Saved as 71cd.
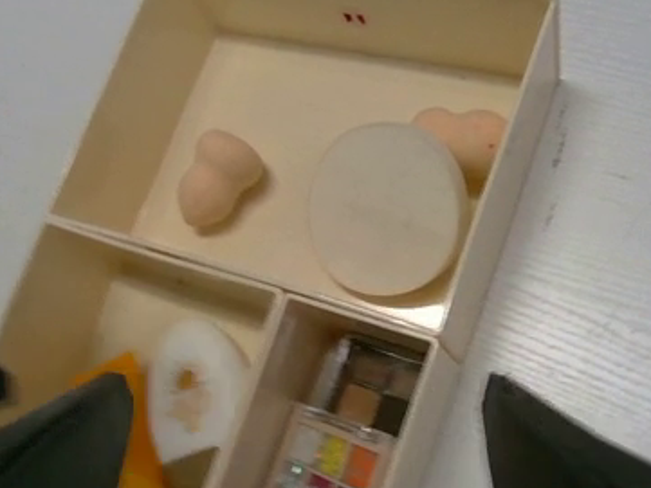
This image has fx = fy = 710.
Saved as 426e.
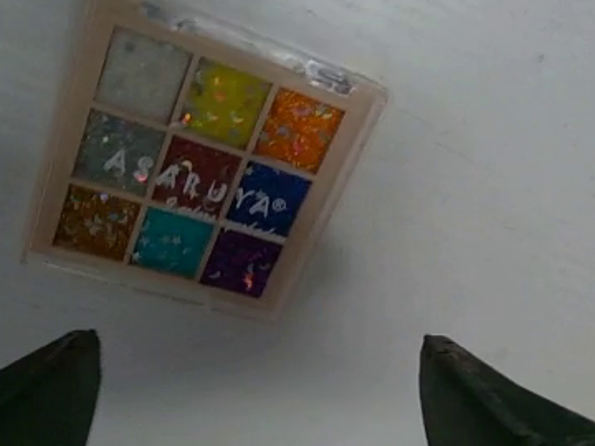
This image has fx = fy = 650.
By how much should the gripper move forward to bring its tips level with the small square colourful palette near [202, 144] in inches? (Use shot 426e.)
roughly 1.6 inches
